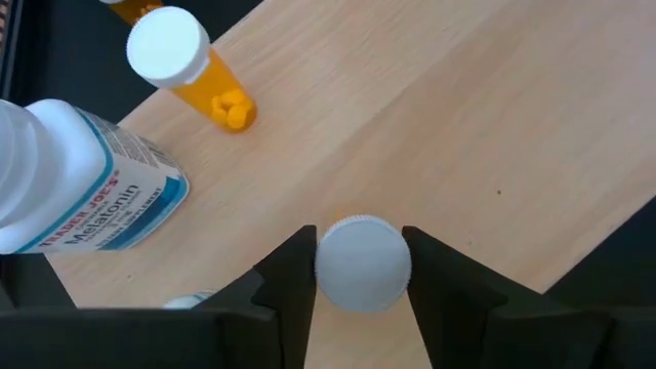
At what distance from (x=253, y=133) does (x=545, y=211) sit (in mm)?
137

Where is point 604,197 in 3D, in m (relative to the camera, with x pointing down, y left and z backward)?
(0.004, -0.116, -0.139)

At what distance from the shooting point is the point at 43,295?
1.045 ft

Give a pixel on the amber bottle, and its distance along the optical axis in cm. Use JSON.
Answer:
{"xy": [196, 72], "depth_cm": 11.0}

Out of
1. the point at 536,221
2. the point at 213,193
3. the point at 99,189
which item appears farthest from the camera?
the point at 213,193

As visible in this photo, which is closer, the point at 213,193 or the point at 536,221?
the point at 536,221

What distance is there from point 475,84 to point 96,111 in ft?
1.210

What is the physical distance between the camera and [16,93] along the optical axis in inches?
13.63

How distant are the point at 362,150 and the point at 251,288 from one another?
0.101 metres

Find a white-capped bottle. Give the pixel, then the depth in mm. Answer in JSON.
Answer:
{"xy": [361, 262], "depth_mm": 88}

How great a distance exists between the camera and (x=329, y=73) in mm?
164

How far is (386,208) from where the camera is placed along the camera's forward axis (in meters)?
0.150

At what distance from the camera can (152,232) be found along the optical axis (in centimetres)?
16.1

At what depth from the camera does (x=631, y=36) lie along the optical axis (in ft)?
0.488

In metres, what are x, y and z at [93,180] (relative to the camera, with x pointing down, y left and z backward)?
(-0.002, 0.078, -0.108)

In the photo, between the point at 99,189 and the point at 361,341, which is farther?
the point at 361,341

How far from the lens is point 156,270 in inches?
6.22

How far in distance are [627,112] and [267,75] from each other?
0.544ft

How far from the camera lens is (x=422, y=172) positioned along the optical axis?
150mm
